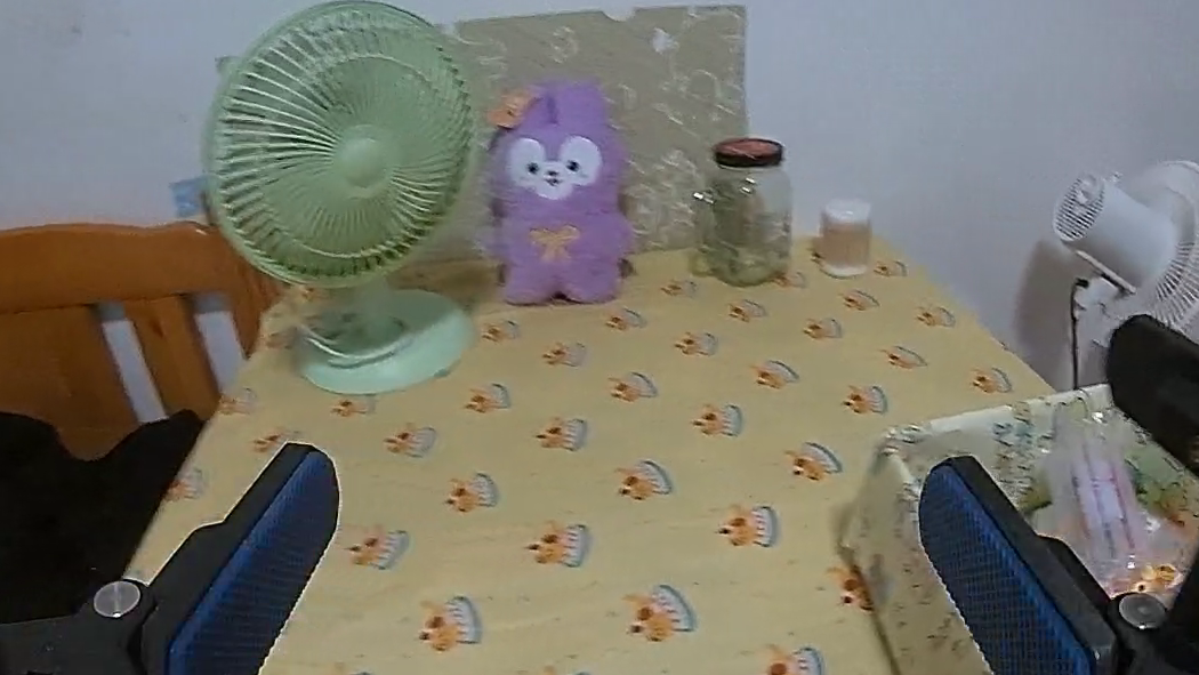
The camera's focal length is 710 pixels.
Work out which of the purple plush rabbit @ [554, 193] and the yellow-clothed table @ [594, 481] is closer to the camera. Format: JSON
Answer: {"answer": "yellow-clothed table"}
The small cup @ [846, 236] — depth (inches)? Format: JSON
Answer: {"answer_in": 28.3}
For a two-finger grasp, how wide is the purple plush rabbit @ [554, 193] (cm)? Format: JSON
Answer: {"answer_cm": 13.4}
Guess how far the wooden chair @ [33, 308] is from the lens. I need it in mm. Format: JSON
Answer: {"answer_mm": 705}
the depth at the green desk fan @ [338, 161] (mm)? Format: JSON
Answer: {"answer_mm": 456}
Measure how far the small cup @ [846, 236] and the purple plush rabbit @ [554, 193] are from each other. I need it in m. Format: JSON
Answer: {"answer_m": 0.308}
